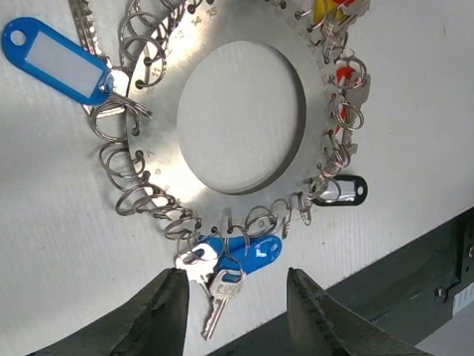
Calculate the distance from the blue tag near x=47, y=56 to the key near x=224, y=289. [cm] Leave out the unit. 16.5
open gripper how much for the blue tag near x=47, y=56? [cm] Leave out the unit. 2.2
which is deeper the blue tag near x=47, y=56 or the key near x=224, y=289 key
